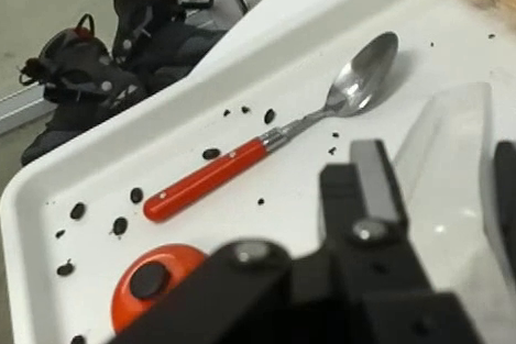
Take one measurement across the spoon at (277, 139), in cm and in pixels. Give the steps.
Actual size ≈ 17.6 cm
Edge pixels: (164, 220), (396, 55)
Size in pixels = √((396 - 164)² + (220 - 55)²) = 285 px
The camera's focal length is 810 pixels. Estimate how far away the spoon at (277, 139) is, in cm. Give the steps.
Depth = focal length × actual size / size in pixels = 810 × 17.6 / 285 = 50.0 cm
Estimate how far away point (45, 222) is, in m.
0.53
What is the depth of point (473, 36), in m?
0.51
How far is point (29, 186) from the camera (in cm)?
53.4
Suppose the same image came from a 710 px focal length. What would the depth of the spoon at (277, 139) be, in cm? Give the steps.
Depth = focal length × actual size / size in pixels = 710 × 17.6 / 285 = 43.8 cm
